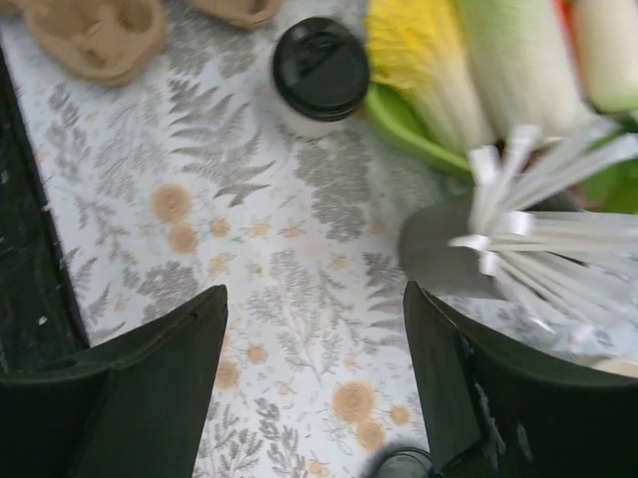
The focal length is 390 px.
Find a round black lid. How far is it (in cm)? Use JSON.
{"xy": [320, 62], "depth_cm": 33.0}
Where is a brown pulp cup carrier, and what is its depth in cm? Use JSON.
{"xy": [105, 40], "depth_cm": 39.7}
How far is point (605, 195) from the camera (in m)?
0.41
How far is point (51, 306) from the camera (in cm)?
38.7
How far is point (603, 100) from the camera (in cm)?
37.8
